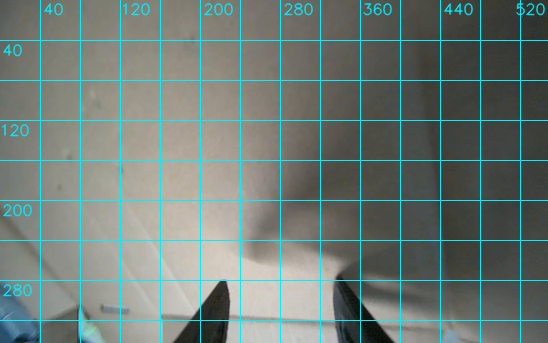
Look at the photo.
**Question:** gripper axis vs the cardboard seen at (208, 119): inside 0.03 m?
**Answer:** no

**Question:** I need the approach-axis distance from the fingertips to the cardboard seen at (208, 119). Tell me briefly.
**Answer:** Approx. 0.023 m.

